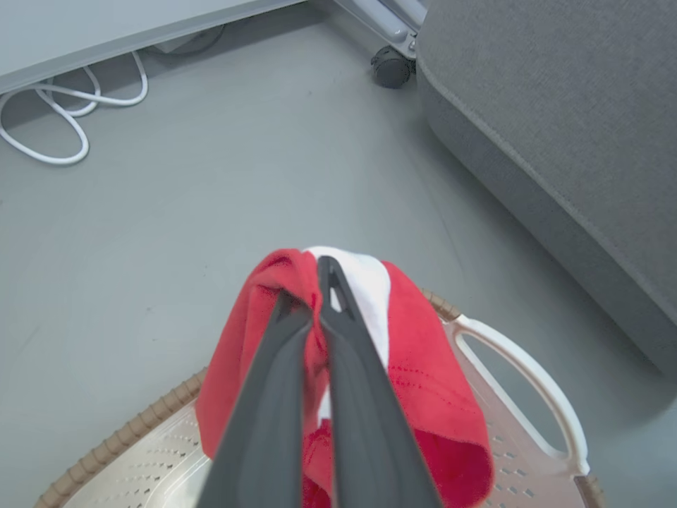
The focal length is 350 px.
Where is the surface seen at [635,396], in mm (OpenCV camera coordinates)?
(343, 165, 398)

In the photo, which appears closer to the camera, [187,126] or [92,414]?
[92,414]

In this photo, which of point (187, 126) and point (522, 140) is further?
point (187, 126)

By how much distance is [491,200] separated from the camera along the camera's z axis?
1.611ft

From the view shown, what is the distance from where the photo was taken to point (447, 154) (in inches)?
20.26

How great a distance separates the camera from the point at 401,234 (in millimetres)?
442

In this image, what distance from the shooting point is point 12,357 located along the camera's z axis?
30.6cm

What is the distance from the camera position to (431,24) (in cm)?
37.6

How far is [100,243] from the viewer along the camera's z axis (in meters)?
0.366

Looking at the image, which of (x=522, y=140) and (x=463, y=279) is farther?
(x=463, y=279)

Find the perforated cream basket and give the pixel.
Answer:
[156, 458]

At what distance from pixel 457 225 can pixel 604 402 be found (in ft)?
0.851

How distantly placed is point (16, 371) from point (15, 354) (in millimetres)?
17

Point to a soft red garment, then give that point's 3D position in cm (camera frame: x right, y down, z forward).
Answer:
(431, 366), at (2.8, 3.4, 10.5)

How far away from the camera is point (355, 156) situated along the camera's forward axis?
0.481 m

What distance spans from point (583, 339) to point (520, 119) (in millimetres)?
277

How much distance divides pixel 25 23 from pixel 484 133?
19.71 inches

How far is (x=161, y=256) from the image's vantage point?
37.3cm

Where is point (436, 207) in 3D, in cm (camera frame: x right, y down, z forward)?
(13.3, -6.4, 46.9)
